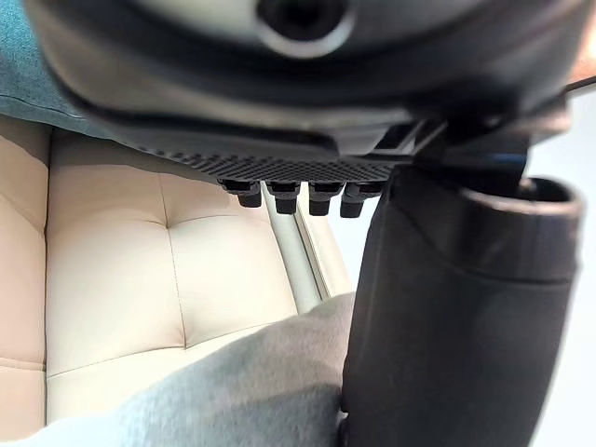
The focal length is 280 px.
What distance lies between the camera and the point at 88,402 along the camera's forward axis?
35.8 cm

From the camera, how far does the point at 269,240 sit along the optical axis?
21.96 inches

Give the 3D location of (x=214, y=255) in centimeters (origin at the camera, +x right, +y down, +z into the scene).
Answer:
(-17.1, 2.9, 50.0)

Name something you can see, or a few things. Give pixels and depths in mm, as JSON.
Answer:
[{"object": "grey fabric", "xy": [234, 392], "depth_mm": 75}]

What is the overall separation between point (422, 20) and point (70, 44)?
2.12 inches

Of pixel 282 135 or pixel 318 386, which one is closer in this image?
pixel 282 135

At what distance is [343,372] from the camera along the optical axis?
7.5cm

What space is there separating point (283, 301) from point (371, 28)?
0.498 m

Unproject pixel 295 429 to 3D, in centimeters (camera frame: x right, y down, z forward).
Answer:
(-0.3, 4.9, 7.2)

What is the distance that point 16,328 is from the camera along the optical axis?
32.3 centimetres

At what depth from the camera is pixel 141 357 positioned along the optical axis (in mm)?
397

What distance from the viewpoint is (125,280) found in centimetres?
43.5

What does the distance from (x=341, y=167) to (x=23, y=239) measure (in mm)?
491

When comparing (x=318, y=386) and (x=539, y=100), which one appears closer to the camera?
(x=539, y=100)

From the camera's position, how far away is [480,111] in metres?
0.047

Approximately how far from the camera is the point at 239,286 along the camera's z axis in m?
0.490

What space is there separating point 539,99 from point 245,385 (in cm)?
9.1

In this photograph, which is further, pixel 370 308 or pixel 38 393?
pixel 38 393
